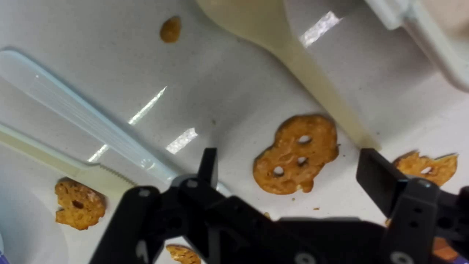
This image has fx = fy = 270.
Operator: Please determine how far apart the pretzel crisp at (303, 149) and the beige spoon at (253, 18) are. Answer in cm.
Robot: 8.0 centimeters
Operator: Camera-to-beige spoon range in cm?
Robot: 13.1 centimeters
Operator: What is the maximum extent of the pretzel crisp at (303, 149) in cm?
Robot: 6.0 centimeters
Operator: What distance separates the pretzel crisp at (303, 149) from the camera in cm?
Robot: 16.5 centimeters
